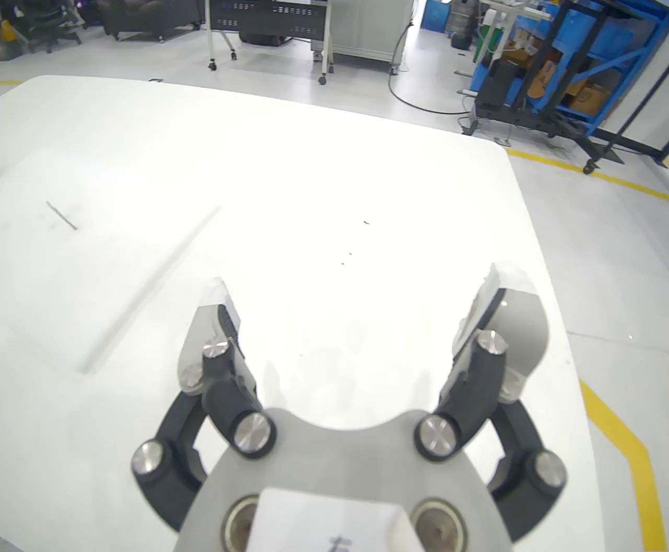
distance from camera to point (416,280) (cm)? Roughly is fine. 25 cm
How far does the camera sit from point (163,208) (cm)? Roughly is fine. 27 cm
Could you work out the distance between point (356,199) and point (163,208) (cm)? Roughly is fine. 22 cm
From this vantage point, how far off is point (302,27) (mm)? 2146 mm
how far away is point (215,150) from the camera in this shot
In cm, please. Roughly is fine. 34 cm
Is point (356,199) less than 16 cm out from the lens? no
